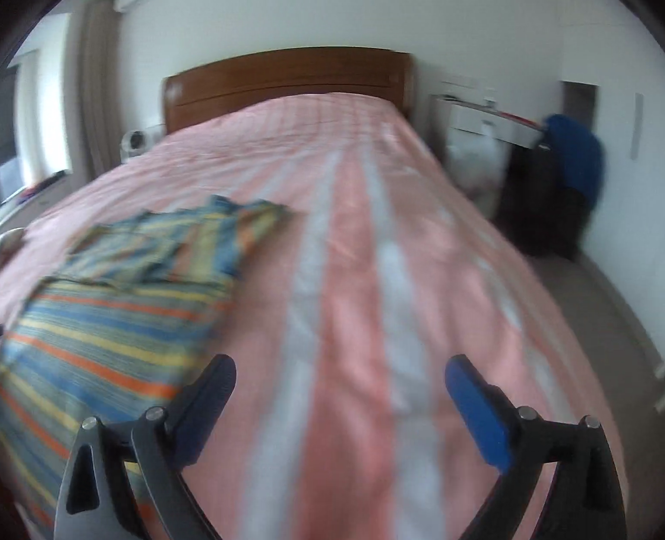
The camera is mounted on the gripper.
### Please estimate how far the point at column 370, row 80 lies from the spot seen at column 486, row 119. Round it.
Roughly 75 cm in a straight line.

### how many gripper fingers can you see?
two

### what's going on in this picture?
a gripper is held over a bed with a pink and white striped cover and a multicolored striped cloth lying on it, in a bedroom with white walls.

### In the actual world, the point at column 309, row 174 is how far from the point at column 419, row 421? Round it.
50 cm or so.

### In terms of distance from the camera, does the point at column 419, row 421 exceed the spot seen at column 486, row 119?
no

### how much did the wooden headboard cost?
can't tell from the photo

